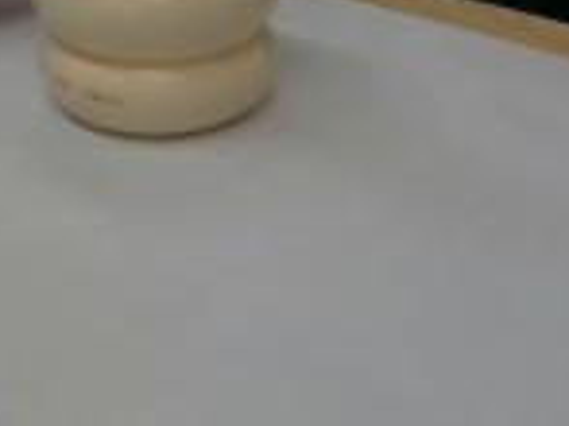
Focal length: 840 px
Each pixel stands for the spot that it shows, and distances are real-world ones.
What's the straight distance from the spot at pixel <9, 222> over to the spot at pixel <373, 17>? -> 9.9 inches.
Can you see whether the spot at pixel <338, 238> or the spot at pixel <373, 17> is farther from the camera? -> The spot at pixel <373, 17>.
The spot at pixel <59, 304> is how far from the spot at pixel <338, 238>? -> 3.9 inches.
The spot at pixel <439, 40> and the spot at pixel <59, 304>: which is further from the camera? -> The spot at pixel <439, 40>.
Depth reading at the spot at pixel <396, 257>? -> 11.4 inches.
